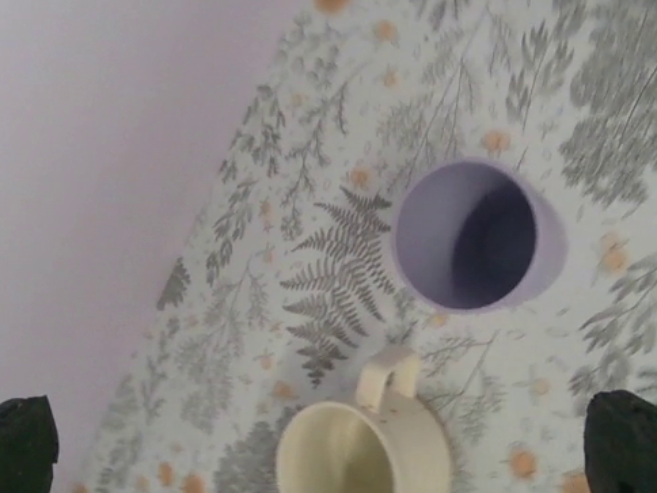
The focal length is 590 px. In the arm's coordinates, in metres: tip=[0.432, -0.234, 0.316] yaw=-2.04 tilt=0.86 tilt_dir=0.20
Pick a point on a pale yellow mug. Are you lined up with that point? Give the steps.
Pale yellow mug: at (364, 448)
Spot straight below the gripper: (629, 356)
Gap right in the picture ≈ -0.178 m
Gap up in the picture ≈ -0.068 m
Picture right, in the arm's axes = (cos(yaw), sin(yaw)) = (cos(-2.04), sin(-2.04)) = (-0.452, -0.892)
Picture up, in the arm's axes = (-sin(yaw), cos(yaw)) = (0.892, -0.452)
Move = gap right · picture right + gap up · picture up = -0.178 · (-0.452, -0.892) + (-0.068) · (0.892, -0.452) = (0.020, 0.190) m
Goal = tip + move = (0.432, -0.234) + (0.020, 0.190) = (0.452, -0.044) m
Distance to move = √(0.020² + 0.190²) = 0.191 m
Lined up (within 0.02 m)? 0.191 ≥ 0.02, so no
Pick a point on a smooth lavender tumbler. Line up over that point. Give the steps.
Smooth lavender tumbler: at (477, 238)
Spot straight below the gripper: (629, 356)
Gap right in the picture ≈ -0.076 m
Gap up in the picture ≈ 0.072 m
Picture right, in the arm's axes = (cos(yaw), sin(yaw)) = (cos(-2.04), sin(-2.04)) = (-0.452, -0.892)
Picture up, in the arm's axes = (-sin(yaw), cos(yaw)) = (0.892, -0.452)
Move = gap right · picture right + gap up · picture up = -0.076 · (-0.452, -0.892) + 0.072 · (0.892, -0.452) = (0.099, 0.035) m
Goal = tip + move = (0.432, -0.234) + (0.099, 0.035) = (0.531, -0.199) m
Distance to move = √(0.099² + 0.035²) = 0.105 m
Lined up before the move (within 0.02 m)? 0.105 ≥ 0.02, so no
